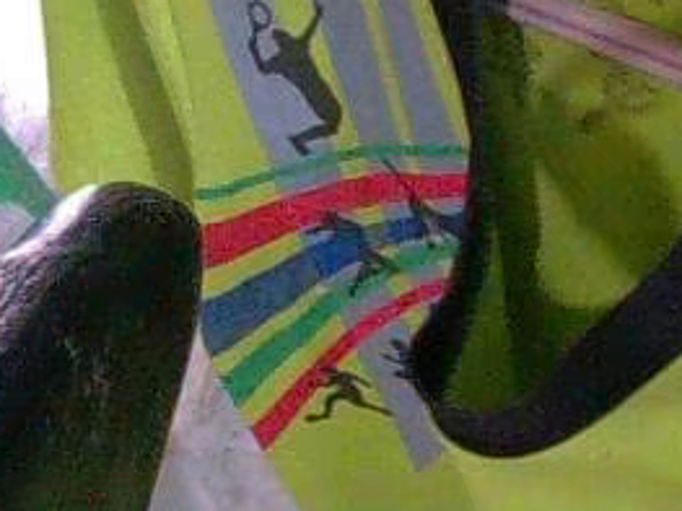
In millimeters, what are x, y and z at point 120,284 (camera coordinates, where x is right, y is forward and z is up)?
(-17, 84, -2)

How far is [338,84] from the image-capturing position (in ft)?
0.857

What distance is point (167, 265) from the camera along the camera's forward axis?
0.093 metres

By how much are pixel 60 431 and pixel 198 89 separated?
23.4cm

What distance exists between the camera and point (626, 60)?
0.193m

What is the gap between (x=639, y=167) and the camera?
20.7cm

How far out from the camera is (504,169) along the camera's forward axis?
0.770ft

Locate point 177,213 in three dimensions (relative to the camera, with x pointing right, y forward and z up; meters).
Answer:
(-0.014, 0.096, 0.004)

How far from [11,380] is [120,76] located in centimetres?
26.1

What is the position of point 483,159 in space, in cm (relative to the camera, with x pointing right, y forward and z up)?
(3.2, 23.4, 2.1)

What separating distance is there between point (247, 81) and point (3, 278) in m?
0.211

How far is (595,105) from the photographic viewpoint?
20.6 cm

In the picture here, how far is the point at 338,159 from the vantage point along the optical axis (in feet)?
0.938

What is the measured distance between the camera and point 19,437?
6.7 centimetres

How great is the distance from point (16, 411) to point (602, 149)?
16.4 centimetres

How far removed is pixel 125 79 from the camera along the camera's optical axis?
319 mm
